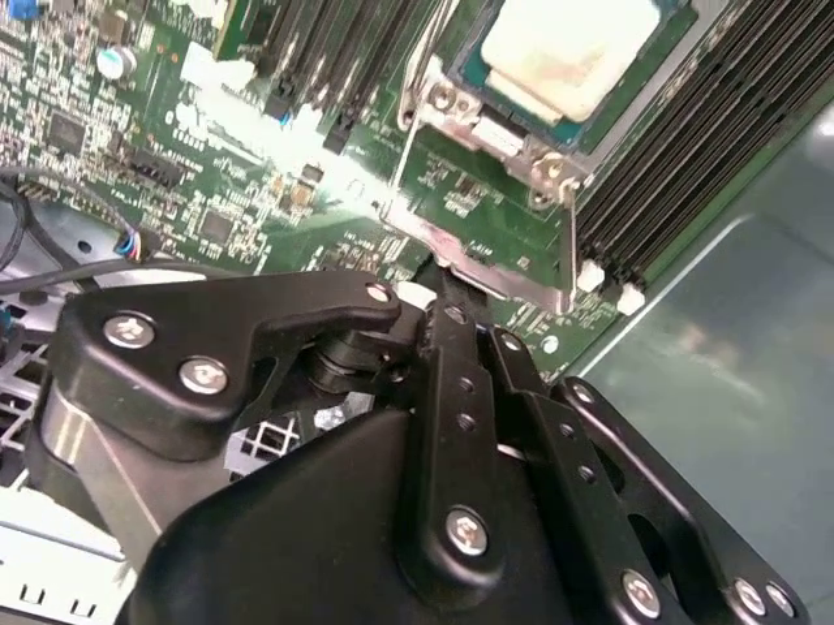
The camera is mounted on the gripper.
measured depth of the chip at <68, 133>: 18.0 centimetres
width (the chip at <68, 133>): 1.2 centimetres
